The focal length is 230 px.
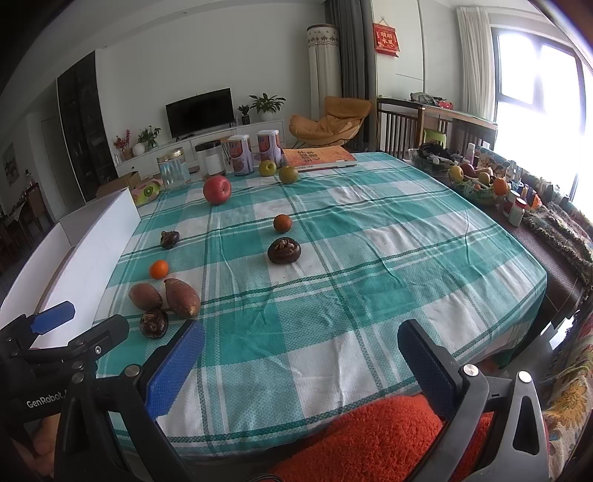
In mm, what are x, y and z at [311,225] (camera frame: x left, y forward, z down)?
(-19, 410, -52)

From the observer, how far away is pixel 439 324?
23.2 cm

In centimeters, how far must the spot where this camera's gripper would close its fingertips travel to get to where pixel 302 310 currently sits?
14.4

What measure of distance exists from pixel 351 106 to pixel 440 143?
1.003 m

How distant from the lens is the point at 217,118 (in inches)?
95.16

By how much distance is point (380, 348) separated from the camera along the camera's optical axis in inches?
8.74

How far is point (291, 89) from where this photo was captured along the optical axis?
95.81 inches

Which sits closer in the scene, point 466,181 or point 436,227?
point 436,227

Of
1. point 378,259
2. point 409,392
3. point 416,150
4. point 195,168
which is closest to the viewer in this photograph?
point 409,392

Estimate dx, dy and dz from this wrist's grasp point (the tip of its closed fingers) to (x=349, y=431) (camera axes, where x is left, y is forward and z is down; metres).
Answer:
(-0.040, 0.016, 0.110)

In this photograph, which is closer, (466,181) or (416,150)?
(466,181)

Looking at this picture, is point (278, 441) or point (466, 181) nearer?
point (278, 441)

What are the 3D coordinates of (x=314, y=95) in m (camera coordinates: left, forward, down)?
(-0.179, 2.381, -2.020)

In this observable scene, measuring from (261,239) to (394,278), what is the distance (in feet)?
0.736

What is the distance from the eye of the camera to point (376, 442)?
12.1 cm

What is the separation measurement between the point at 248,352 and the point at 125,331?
0.139 m

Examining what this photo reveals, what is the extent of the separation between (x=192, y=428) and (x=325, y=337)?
0.578 feet

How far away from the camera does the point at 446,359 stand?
7.0 centimetres

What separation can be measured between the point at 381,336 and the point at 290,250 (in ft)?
0.557

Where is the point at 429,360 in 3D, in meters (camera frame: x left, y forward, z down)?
(-0.052, 0.075, 0.043)

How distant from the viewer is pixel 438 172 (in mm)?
741

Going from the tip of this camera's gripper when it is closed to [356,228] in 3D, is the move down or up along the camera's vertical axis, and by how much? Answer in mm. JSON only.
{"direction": "up", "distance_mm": 82}

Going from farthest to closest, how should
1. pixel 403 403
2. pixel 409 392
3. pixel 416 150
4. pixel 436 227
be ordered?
1. pixel 416 150
2. pixel 436 227
3. pixel 409 392
4. pixel 403 403

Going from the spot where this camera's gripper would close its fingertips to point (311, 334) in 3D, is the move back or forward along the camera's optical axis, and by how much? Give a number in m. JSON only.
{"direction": "forward", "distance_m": 0.114}

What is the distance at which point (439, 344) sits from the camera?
0.696 ft

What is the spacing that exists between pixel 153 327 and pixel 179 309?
4.4 centimetres

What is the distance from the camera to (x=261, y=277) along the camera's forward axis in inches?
12.46
